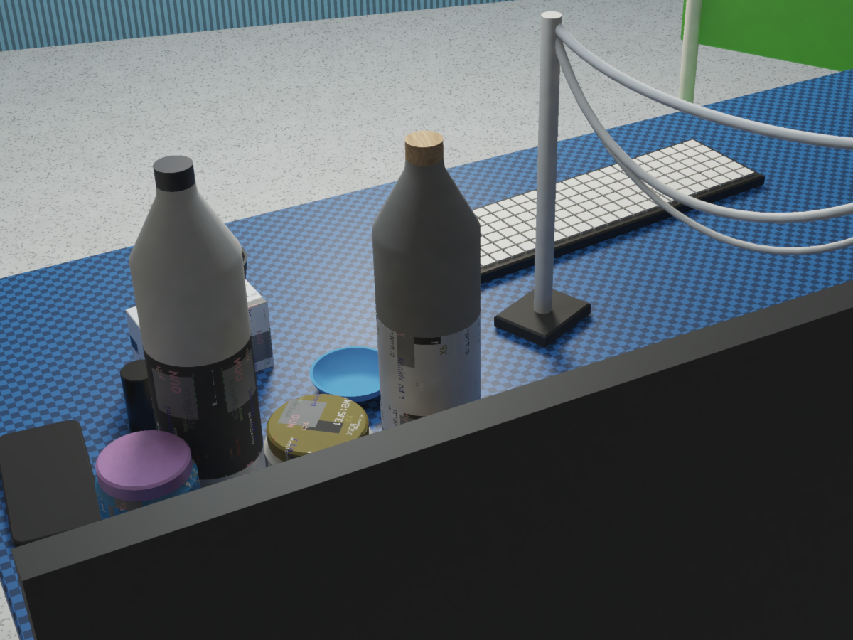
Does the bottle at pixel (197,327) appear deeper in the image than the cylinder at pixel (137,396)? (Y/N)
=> N
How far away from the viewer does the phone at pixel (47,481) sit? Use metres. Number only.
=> 1.17
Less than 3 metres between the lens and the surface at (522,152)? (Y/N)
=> Y
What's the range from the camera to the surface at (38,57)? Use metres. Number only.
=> 4.13
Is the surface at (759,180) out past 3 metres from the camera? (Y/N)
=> N
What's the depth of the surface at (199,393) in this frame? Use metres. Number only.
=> 1.07
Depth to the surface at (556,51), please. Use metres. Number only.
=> 1.22
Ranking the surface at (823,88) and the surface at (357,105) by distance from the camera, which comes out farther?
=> surface at (357,105)
